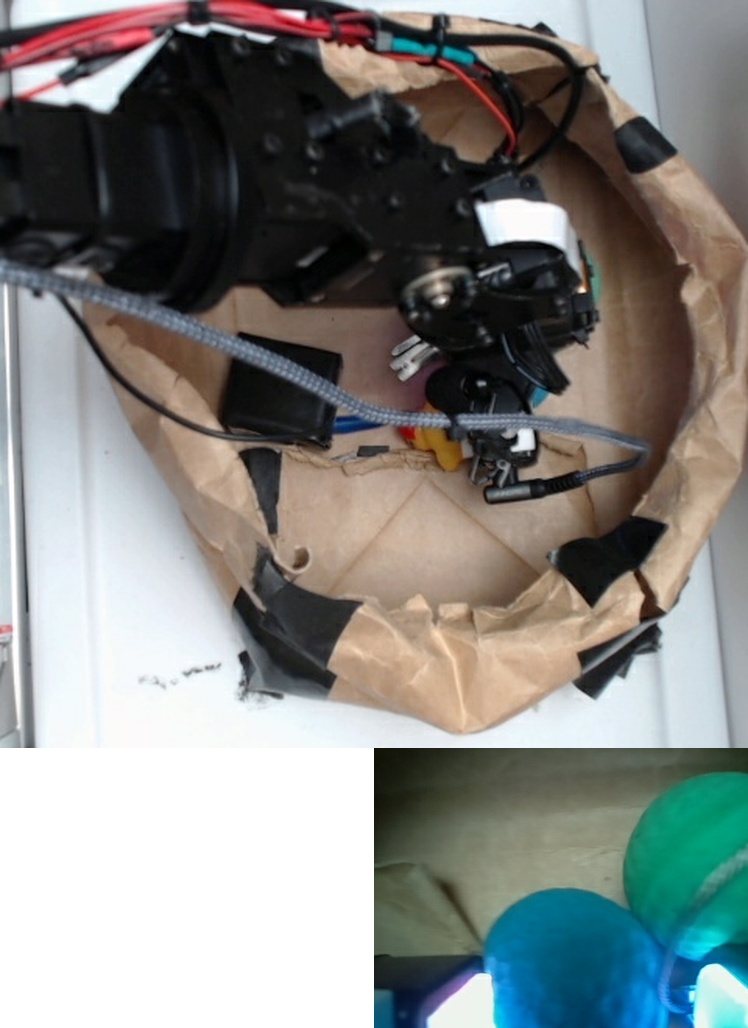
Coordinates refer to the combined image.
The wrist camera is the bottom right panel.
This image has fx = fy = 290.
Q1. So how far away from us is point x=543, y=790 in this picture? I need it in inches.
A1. I'd estimate 3.3 inches.

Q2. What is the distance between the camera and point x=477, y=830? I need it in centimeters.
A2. Its depth is about 8.6 centimeters.

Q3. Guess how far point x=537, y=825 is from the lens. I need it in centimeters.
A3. Estimated at 8.4 centimeters.

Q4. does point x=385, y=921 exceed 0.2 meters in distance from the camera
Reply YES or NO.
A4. NO.

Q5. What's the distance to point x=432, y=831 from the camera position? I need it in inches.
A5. Around 3.5 inches.

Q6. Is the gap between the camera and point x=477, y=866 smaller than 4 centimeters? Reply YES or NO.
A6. NO.

